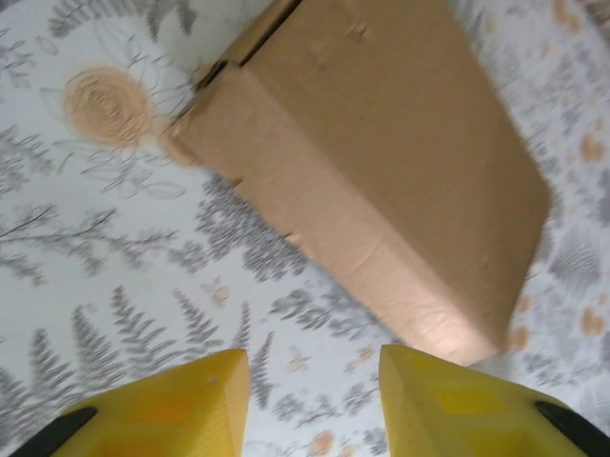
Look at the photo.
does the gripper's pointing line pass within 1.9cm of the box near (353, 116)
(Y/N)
N

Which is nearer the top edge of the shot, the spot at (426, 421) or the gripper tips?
the gripper tips

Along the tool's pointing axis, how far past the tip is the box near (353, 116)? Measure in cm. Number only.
13.7

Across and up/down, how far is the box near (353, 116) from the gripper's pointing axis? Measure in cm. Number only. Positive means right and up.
(2.2, 3.9)

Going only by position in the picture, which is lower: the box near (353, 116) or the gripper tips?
the gripper tips

